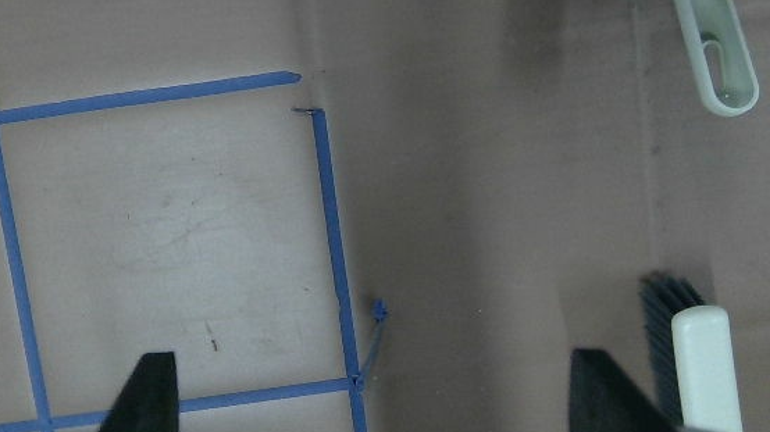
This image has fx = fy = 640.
- how far left right up down to get on the handle at pixel 703,2
Answer in cm.
= 21.7 to the right, 11.1 up
- What is the projected distance from the fingertips to the handle at pixel 703,2 along the approach direction? Answer in cm.
= 25.2
